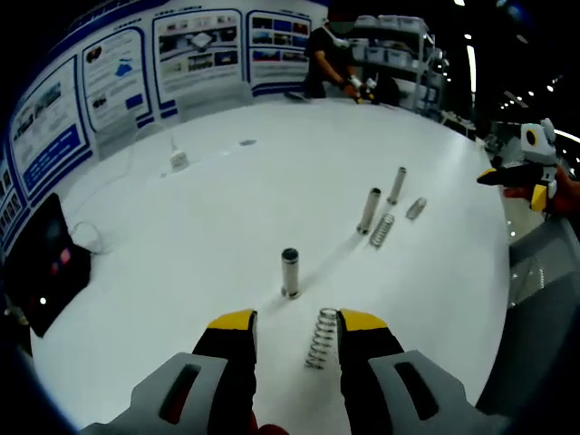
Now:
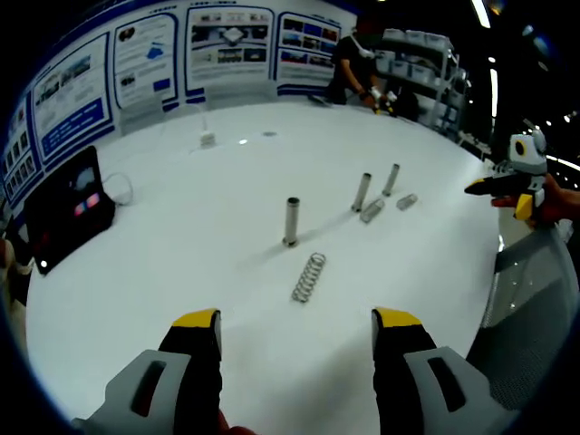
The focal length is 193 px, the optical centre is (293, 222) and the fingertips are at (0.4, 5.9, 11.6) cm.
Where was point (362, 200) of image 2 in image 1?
[369, 221]
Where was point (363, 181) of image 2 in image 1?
[371, 199]
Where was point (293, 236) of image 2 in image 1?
[294, 289]
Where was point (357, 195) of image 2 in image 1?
[363, 215]
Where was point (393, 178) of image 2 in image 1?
[400, 184]
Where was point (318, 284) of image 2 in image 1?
[333, 346]
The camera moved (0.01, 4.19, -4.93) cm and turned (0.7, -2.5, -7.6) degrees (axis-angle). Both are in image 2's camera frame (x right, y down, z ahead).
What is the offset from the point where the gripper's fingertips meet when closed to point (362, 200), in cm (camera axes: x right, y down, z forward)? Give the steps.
Match in image 1: (369, 221)
Lens distortion: small
Without the rotation = (369, 221) rotated by (-0.7, 2.5, 7.6) degrees = (378, 234)
Shift in y = 234 − 200 = 34 px
Pixels from centre = 234 − 222 = 12 px
Depth = (focal length × move down − pixels from centre × move ahead) / shift = (193 × 4.19 − 12 × (-4.93)) / 34 = (808.67 − (-59.16)) / 34 = 867.83 / 34 = 25.5 cm
Right of the camera ≈ 9.6 cm
Down from the camera ≈ -3.0 cm
From the fingertips = (right, down, depth) − fingertips = (9.6, -3.0, 25.5) − (0.4, 5.9, 11.6) = (9.2, -8.9, 13.9) cm
Between the fingers? no
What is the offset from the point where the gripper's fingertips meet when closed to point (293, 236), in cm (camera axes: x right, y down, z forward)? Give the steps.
Match in image 1: (294, 289)
Lens distortion: small
Without the rotation = (294, 289) rotated by (-0.7, 2.5, 7.6) degrees = (293, 292)
Shift in y = 292 − 236 = 56 px
Pixels from centre = 292 − 222 = 70 px
Depth = (focal length × move down − pixels from centre × move ahead) / shift = (193 × 4.19 − 70 × (-4.93)) / 56 = (808.67 − (-345.1)) / 56 = 1153.77 / 56 = 20.6 cm
Right of the camera = (x − centre x) × depth / focal length = (293 − 293) × 20.6 / 193 = 0.0 cm
Down from the camera = (y − centre y) × depth / focal length = (236 − 222) × 20.6 / 193 = 1.5 cm
From the fingertips = (right, down, depth) − fingertips = (0.0, 1.5, 20.6) − (0.4, 5.9, 11.6) = (-0.4, -4.4, 9.0) cm
Between the fingers? no
